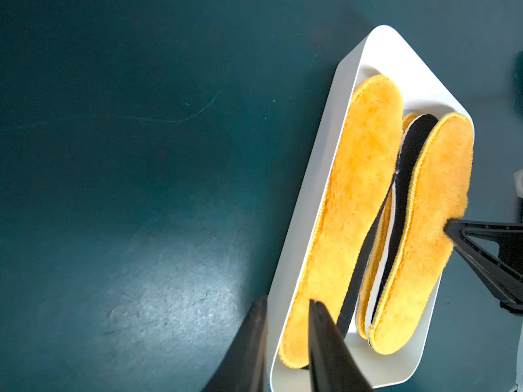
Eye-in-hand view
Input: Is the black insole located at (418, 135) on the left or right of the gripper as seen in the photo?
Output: Confirmed: right.
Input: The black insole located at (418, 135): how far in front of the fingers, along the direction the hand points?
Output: Around 0.144 m forward.
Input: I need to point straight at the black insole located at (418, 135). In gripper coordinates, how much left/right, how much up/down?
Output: It's 0.120 m right and 0.039 m up in the gripper's frame.
